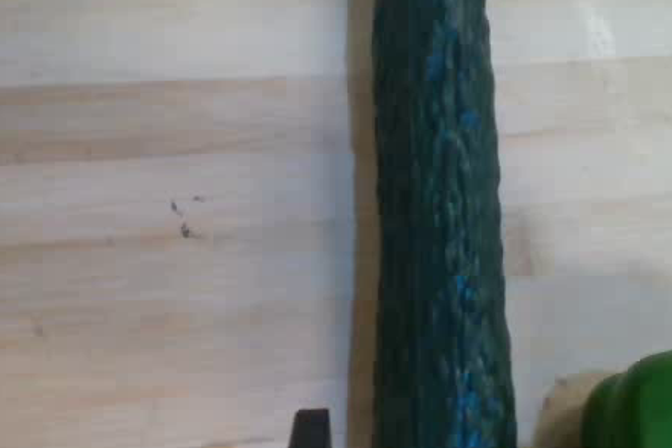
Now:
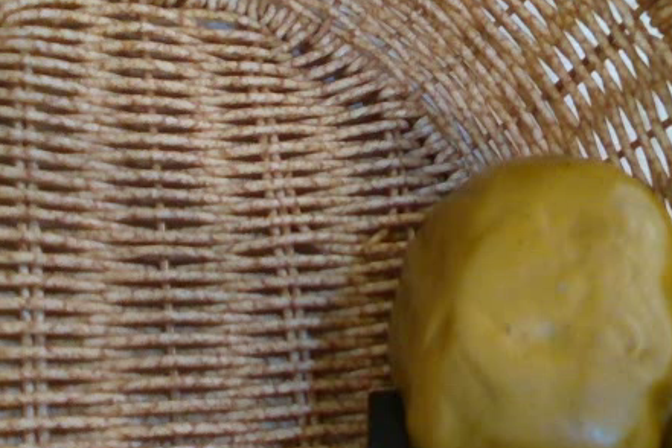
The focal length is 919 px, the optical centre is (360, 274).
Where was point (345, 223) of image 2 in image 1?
out of view
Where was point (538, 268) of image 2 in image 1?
out of view
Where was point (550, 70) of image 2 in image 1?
out of view
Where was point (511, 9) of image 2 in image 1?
out of view
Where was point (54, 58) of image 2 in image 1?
out of view
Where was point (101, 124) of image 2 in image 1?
out of view
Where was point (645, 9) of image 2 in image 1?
out of view
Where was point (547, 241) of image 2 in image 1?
out of view
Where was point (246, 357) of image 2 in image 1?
out of view
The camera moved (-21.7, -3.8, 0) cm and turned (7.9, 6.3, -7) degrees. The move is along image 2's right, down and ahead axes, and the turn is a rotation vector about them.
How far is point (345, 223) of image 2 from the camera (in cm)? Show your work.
In image 1: out of view, so can't triangulate
Estimated depth ≈ 23.4 cm
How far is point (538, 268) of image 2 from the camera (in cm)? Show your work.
In image 1: out of view, so can't triangulate
Estimated depth ≈ 16.5 cm
